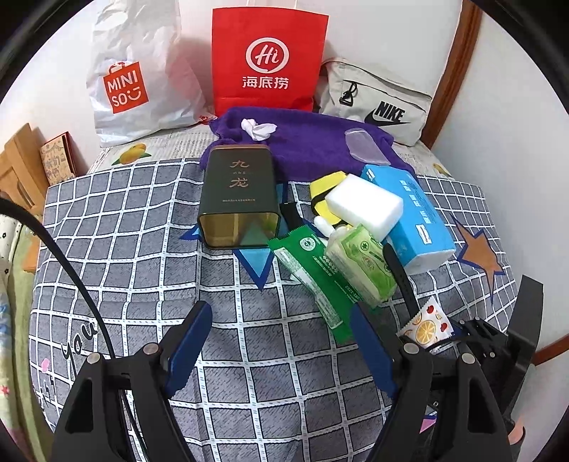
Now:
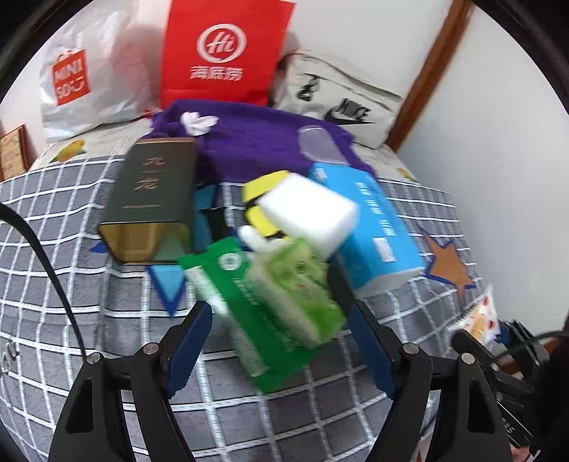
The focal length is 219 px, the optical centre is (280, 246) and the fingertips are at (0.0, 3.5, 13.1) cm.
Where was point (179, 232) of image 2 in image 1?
[261, 222]
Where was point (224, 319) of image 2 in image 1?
[307, 287]
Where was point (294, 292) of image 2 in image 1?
[361, 263]
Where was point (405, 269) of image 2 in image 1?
[441, 250]
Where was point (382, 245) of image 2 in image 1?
[422, 231]
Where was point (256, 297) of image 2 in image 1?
[332, 269]
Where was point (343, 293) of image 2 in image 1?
[396, 266]
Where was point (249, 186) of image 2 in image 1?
[313, 185]
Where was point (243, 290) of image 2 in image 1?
[322, 265]
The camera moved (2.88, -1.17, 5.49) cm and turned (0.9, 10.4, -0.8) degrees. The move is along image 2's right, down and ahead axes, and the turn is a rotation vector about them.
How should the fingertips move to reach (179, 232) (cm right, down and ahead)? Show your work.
Same point in image 1: (261, 222)
Lens distortion: too large to triangulate
Depth ≈ 15.1 cm
Right of the camera ≈ -7.6 cm
Down from the camera ≈ -1.0 cm
Offset = (right, down, depth) - fingertips = (-7.6, -1.0, 15.1) - (0.0, 3.5, 13.1) = (-7.6, -4.5, 2.0) cm
Between the fingers? no
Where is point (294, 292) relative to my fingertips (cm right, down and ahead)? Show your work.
Same point in image 1: (361, 263)
Lens distortion: small
Without the rotation = (361, 263) rotated by (-0.9, -10.4, 0.8) degrees = (318, 266)
Disparity in y = 266 - 292 = -26 px
Pixels from centre = 266 - 246 = 20 px
Depth = (focal length · move down - pixels from centre · move ahead) / disparity = (219 · (-1.17) - 20 · 5.49) / (-26) = (-256.23 - 109.8) / (-26) = -366.03 / (-26) = 14.1 cm
Right of the camera = (x - centre x) · depth / focal length = (294 - 280) · 14.1 / 219 = 0.9 cm
Down from the camera = (y - centre y) · depth / focal length = (292 - 246) · 14.1 / 219 = 3.0 cm
Offset = (right, down, depth) - fingertips = (0.9, 3.0, 14.1) - (0.0, 3.5, 13.1) = (0.9, -0.5, 1.0) cm
Between the fingers? maybe
